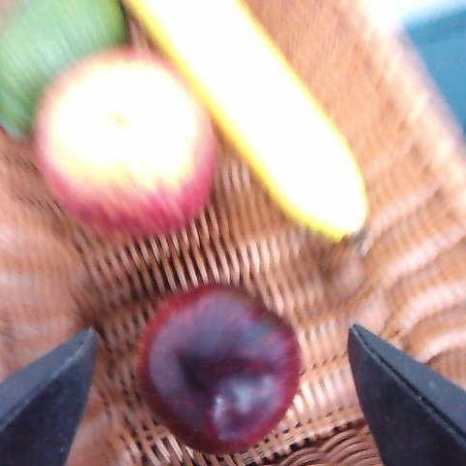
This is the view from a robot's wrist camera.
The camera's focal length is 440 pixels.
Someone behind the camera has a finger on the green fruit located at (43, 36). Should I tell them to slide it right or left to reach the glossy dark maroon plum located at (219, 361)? Right
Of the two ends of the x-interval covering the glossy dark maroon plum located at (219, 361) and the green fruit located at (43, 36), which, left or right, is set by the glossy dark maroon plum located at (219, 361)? Right
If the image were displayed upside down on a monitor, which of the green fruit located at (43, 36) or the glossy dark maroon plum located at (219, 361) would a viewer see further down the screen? The green fruit
